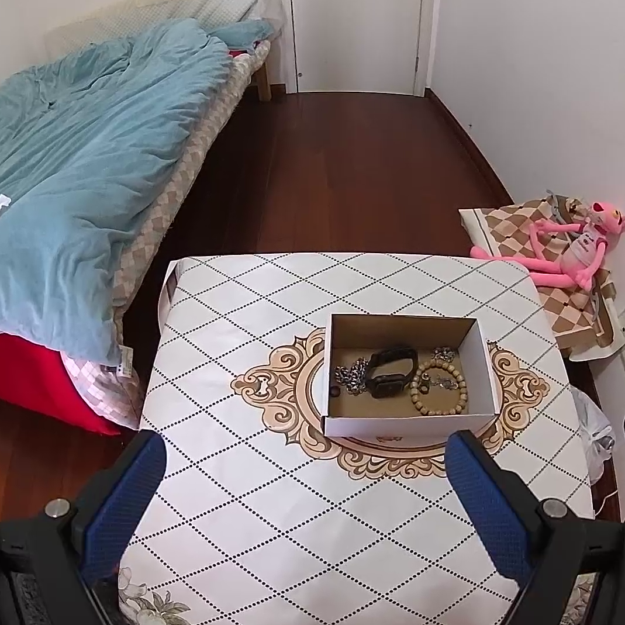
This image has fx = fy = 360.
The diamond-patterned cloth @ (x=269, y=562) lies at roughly twelve inches from the camera.
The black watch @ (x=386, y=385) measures three inches across.
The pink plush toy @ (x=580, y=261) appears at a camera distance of twenty-seven inches.
